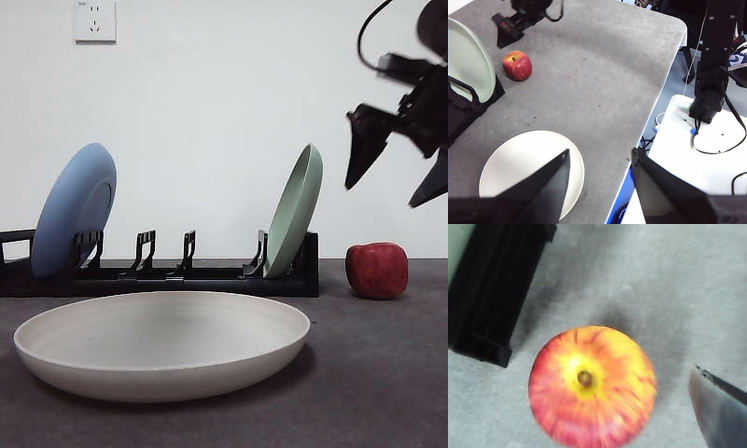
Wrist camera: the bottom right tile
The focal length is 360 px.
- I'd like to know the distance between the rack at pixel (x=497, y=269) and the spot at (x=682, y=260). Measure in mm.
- Around 134 millimetres, point to point.
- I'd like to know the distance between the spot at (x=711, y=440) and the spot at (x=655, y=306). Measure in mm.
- Around 146 millimetres, point to point.
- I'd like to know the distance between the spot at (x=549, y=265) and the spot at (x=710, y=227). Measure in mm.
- Around 124 millimetres, point to point.
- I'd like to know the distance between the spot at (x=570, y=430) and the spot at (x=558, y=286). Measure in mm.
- Around 120 millimetres, point to point.
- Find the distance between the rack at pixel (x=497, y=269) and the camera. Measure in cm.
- The rack at pixel (x=497, y=269) sits about 21.2 centimetres away.
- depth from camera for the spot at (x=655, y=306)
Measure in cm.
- Somewhere near 25.8 centimetres.
